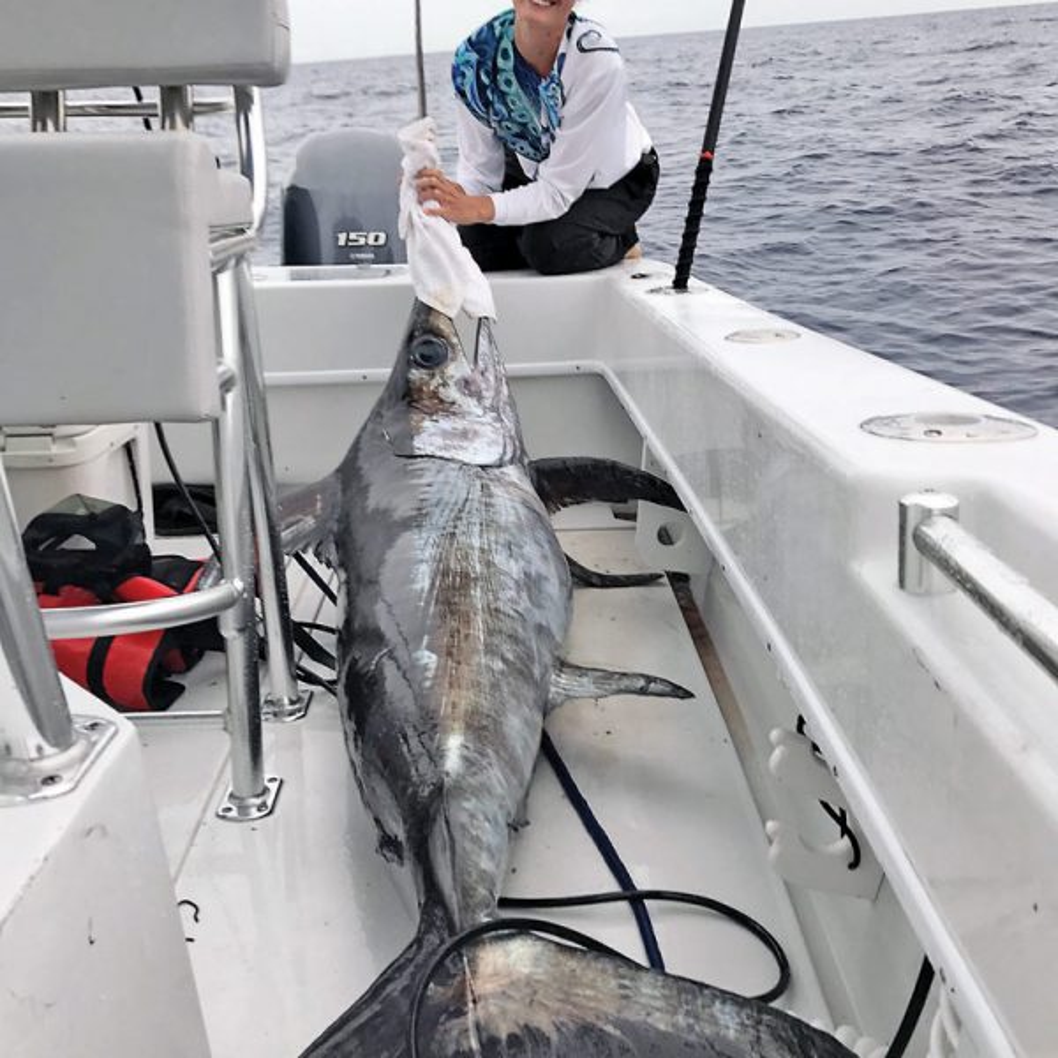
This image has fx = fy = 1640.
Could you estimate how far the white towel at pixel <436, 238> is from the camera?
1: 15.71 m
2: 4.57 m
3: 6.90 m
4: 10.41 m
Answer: 2
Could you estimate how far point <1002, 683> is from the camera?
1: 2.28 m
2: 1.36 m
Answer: 1
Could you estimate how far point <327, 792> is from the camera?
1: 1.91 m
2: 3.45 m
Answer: 2
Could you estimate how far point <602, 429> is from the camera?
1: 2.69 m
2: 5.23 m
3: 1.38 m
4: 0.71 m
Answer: 2
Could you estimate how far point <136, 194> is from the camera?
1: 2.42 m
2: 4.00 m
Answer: 1
